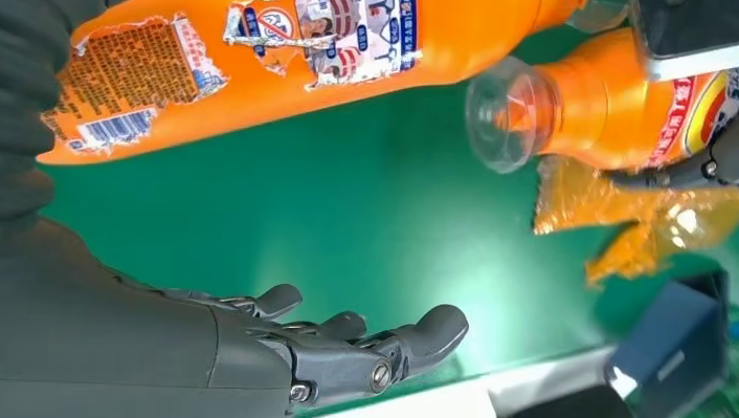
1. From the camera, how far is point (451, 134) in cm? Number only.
30
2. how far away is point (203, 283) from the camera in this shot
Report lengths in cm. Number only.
36
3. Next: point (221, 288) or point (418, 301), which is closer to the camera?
point (221, 288)
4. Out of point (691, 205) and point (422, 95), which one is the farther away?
point (691, 205)
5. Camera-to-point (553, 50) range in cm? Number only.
27
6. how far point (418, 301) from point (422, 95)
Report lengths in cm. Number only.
22
